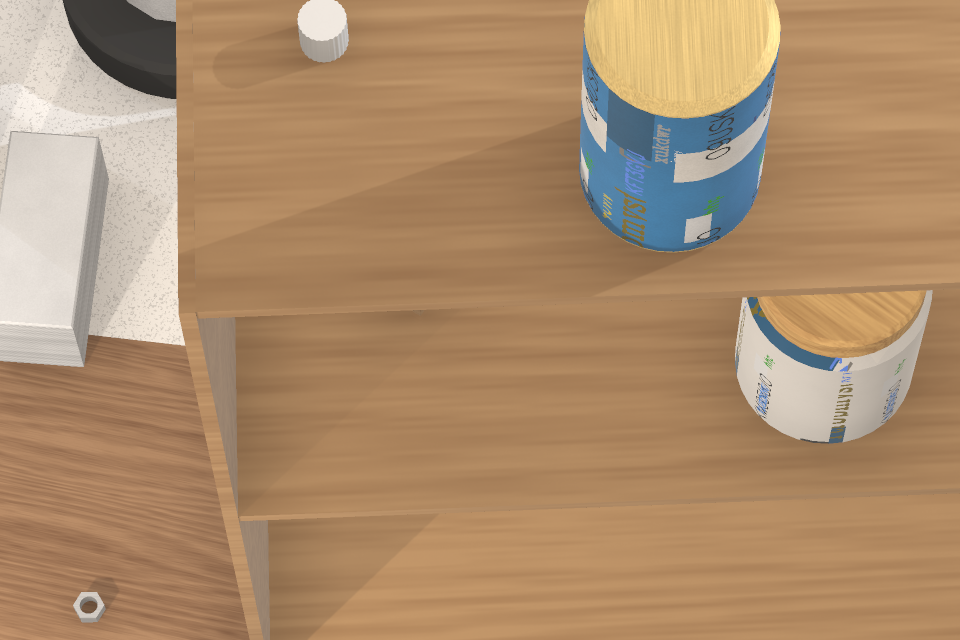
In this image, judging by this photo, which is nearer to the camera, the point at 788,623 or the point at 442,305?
the point at 442,305

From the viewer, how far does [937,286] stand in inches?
54.15

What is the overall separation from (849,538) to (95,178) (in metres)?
0.40

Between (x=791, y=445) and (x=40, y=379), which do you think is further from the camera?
(x=40, y=379)

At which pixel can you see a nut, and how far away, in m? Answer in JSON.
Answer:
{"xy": [84, 599], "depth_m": 1.799}

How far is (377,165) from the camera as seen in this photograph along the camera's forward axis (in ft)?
4.57

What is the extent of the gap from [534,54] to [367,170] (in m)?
0.08

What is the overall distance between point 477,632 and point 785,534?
0.15 meters

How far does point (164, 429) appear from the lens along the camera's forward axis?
1836 mm

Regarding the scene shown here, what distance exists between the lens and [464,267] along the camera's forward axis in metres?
1.38

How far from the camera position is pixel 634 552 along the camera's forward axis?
1803 mm

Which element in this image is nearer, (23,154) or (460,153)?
(460,153)

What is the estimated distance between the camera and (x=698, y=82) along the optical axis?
4.163ft

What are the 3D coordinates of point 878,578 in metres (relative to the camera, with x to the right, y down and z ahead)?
(0.188, 0.122, 1.797)

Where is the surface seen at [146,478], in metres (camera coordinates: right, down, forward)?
(-0.160, 0.076, 1.826)

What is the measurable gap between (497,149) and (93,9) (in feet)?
1.75

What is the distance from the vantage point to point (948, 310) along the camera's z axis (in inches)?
63.32

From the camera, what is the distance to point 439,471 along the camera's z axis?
1583mm

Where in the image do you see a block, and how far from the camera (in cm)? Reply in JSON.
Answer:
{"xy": [49, 246], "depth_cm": 181.7}
